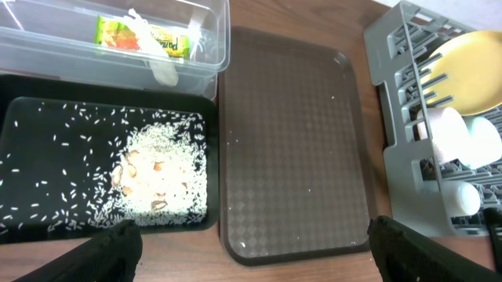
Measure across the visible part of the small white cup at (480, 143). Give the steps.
Actual size ≈ 10.4 cm
Opposite edges: (480, 117), (480, 166)
Size in pixels = 166 - 117 = 49 px
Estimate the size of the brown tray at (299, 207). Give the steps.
Actual size ≈ 40.4 cm
Opposite edges: (296, 41), (298, 259)
Size in pixels = √((298 - 296)² + (259 - 41)²) = 218 px
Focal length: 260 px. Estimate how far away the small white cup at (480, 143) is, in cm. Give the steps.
Depth = focal length × actual size / size in pixels = 260 × 10.4 / 49 = 55.2 cm
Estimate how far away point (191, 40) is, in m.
0.42
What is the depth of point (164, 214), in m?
0.34
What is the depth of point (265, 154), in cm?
42.5
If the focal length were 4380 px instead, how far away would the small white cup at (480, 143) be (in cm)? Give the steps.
Depth = focal length × actual size / size in pixels = 4380 × 10.4 / 49 = 929.6 cm
